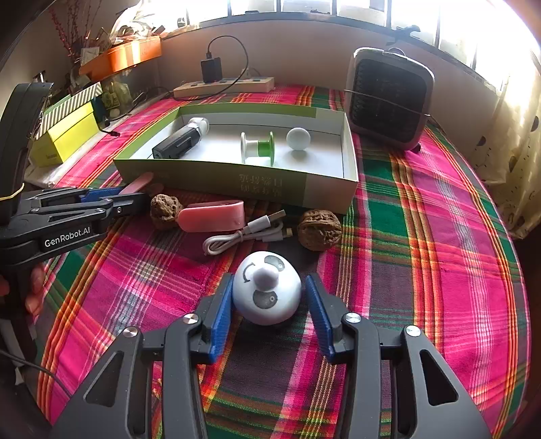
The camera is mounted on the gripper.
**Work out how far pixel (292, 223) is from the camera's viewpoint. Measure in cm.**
15.7cm

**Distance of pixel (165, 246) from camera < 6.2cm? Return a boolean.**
false

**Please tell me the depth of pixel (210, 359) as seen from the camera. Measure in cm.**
6.3cm

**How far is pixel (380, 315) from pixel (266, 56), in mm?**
590mm

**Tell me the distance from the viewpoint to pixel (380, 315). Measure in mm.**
109mm

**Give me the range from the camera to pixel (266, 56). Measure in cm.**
41.1cm

